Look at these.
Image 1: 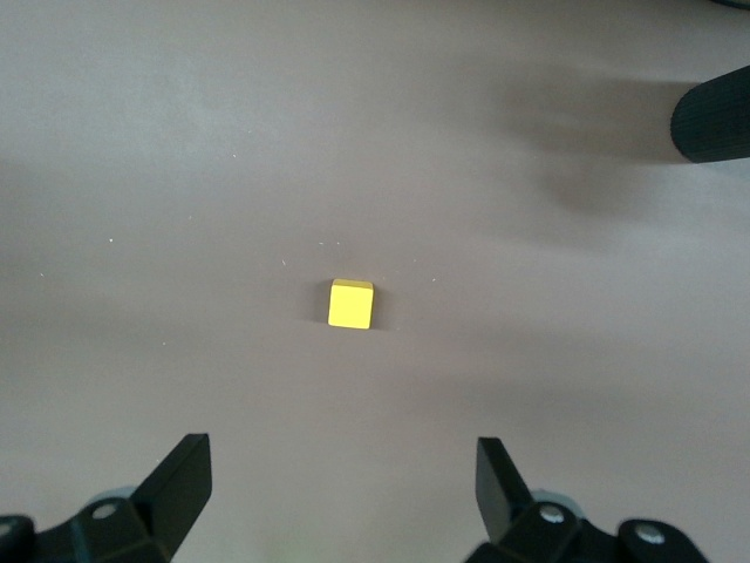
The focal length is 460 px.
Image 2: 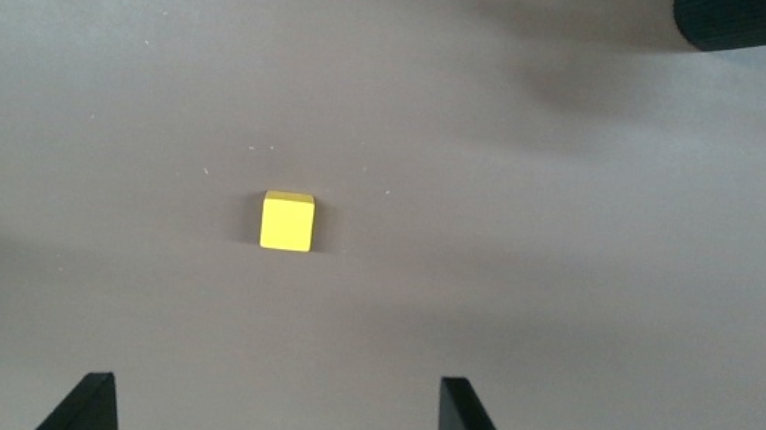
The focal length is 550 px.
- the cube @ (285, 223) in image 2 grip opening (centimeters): 5.4
